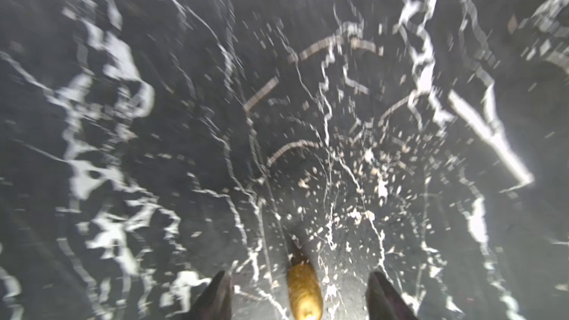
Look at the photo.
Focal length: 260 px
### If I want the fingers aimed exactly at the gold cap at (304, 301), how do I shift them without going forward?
1 mm right; 33 mm down

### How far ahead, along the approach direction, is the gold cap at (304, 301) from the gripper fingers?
about 16 mm

